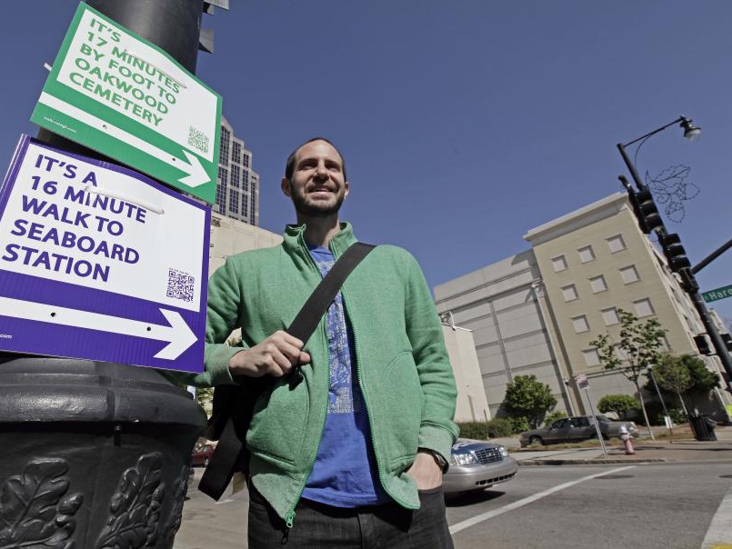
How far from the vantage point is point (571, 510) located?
6399mm

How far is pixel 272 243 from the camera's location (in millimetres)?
56295

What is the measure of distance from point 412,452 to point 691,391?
133 ft

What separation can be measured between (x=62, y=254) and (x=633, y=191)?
1355 cm

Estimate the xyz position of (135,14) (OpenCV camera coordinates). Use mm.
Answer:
(-963, -1082, 1639)

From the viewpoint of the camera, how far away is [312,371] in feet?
5.08

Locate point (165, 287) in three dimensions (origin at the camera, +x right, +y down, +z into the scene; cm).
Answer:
(-65, 4, 127)

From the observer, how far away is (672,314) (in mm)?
36435

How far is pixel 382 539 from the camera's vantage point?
142cm

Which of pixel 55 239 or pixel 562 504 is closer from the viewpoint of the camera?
pixel 55 239

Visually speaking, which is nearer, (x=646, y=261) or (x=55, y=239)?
(x=55, y=239)

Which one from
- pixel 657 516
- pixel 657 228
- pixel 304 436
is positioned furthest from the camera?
pixel 657 228

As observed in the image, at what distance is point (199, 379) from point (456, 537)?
5.35 meters

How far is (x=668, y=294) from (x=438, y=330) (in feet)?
147

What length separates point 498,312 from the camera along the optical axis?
49708 mm

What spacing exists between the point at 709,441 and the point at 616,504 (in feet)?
42.0

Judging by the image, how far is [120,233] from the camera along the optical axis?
3.95 ft

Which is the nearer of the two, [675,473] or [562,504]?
[562,504]

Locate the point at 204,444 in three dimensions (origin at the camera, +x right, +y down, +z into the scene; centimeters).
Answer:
(-949, 996, 2326)

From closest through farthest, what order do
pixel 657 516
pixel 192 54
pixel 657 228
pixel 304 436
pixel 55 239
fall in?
pixel 55 239 < pixel 304 436 < pixel 192 54 < pixel 657 516 < pixel 657 228

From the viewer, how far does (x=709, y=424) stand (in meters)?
16.2

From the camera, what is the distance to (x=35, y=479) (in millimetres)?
765

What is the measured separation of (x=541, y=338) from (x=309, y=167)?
47.0m
